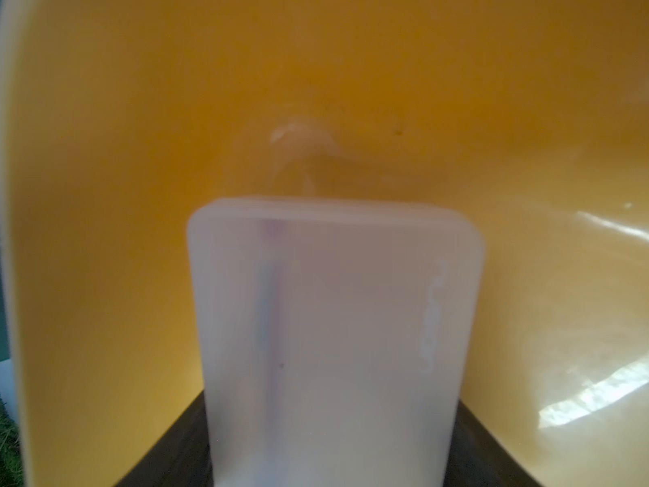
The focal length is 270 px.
real distance the surface at column 20, row 363 to the surface at column 590, row 356 - 17cm
the surface at column 643, row 322 depth - 7cm
sensor-to-surface at column 624, row 167 distance - 6cm
the surface at column 626, row 322 depth from viewpoint - 7cm
true distance the surface at column 624, row 167 to the surface at column 592, row 329 - 4cm
sensor-to-surface at column 592, row 329 distance - 8cm
